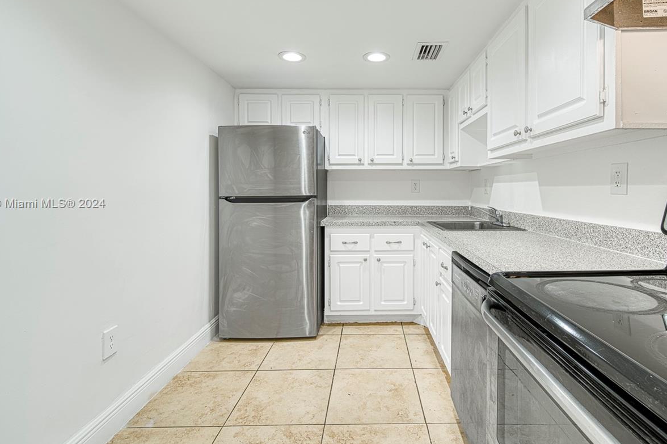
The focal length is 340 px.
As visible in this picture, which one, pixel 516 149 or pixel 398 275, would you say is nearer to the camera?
pixel 516 149

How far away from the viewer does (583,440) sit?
59 centimetres

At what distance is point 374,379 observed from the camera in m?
2.15

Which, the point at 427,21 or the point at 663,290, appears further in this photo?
the point at 427,21

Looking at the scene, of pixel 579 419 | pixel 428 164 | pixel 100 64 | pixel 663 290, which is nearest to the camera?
pixel 579 419

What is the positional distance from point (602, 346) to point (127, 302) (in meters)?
2.11

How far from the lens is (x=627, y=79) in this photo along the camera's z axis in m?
0.92

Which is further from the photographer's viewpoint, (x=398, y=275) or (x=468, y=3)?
(x=398, y=275)

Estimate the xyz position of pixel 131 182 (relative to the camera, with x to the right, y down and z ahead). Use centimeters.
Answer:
(-106, -22, 199)

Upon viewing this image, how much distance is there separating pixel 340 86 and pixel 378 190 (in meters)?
1.08

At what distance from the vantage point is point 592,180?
4.72 ft

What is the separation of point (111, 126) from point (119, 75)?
0.28 meters

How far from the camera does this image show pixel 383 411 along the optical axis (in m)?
1.85

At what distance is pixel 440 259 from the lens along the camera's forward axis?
203cm

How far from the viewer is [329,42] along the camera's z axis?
2180mm

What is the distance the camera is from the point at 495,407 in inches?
42.2

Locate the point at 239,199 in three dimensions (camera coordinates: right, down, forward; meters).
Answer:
(-0.70, -0.19, 2.78)

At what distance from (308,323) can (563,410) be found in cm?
226

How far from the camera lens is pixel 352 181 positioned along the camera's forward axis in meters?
3.49

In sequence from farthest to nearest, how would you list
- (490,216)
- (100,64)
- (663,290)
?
1. (490,216)
2. (100,64)
3. (663,290)

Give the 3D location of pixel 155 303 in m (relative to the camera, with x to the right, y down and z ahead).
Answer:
(-1.02, 0.47, 2.21)

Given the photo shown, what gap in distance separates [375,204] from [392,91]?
1.14 meters

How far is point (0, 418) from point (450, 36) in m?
2.69
